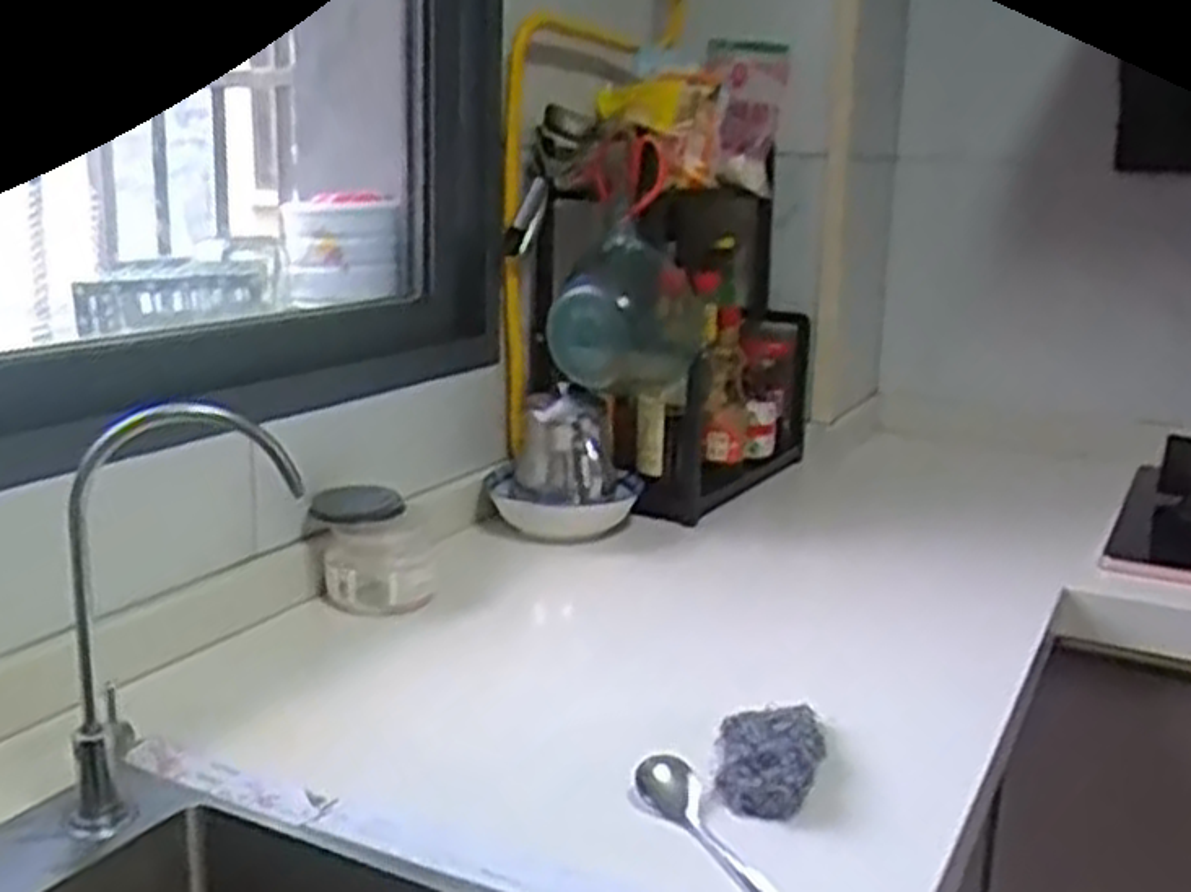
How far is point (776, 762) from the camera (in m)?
0.763
